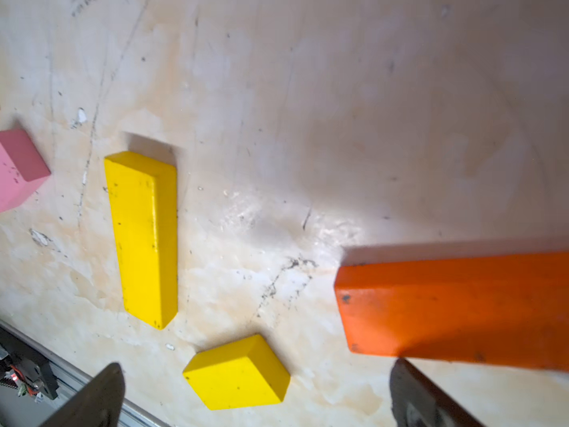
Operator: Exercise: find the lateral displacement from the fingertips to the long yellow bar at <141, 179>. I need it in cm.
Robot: Seen from the wrist camera, the long yellow bar at <141, 179> is offset from the fingertips by 4.6 cm left.
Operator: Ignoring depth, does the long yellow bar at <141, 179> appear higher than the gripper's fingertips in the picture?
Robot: Yes.
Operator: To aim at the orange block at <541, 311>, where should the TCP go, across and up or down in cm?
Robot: Along its own axes, the gripper should go toward the orange block at <541, 311> by 8.0 cm right and 3.6 cm up.
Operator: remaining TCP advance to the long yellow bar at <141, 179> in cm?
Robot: Only counting the approach direction, the long yellow bar at <141, 179> is forward of the fingertip plane by 4.6 cm.
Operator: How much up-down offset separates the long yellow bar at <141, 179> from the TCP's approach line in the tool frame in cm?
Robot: In the gripper frame, the long yellow bar at <141, 179>'s up/down displacement from the approach line is 5.5 cm up.
